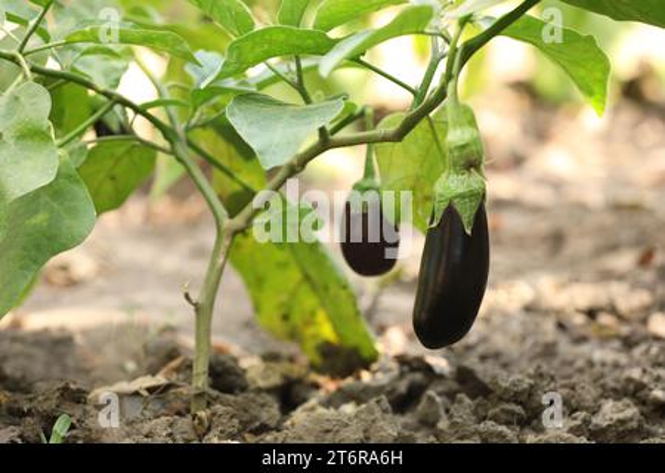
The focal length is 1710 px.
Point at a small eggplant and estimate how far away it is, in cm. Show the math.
Location: (451, 280)
Edges: (435, 348), (481, 204)
Size in the image = √((481 − 435)² + (348 − 204)²) = 151 px
Real size ≈ 9.2 cm
Distance = focal length × real size ÷ size in the image = 1710 × 9.2 ÷ 151 = 104.2 cm
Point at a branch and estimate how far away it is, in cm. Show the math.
Location: (386, 76)
Edges: (353, 59), (417, 92)
Size in the image = √((417 − 353)² + (92 − 59)²) = 72 px
Real size ≈ 4.5 cm
Distance = focal length × real size ÷ size in the image = 1710 × 4.5 ÷ 72 = 106.9 cm
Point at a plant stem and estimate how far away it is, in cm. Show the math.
Location: (207, 320)
Edges: (194, 413), (222, 228)
Size in the image = √((222 − 194)² + (413 − 228)²) = 187 px
Real size ≈ 12.9 cm
Distance = focal length × real size ÷ size in the image = 1710 × 12.9 ÷ 187 = 118.0 cm
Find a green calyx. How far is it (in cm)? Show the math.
Location: (461, 166)
Edges: (455, 82), (466, 231)
Size in the image = √((466 − 455)² + (231 − 82)²) = 149 px
Real size ≈ 9.0 cm
Distance = focal length × real size ÷ size in the image = 1710 × 9.0 ÷ 149 = 103.3 cm
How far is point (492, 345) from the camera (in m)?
1.472
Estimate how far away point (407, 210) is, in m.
1.217
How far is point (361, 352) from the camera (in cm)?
138.2
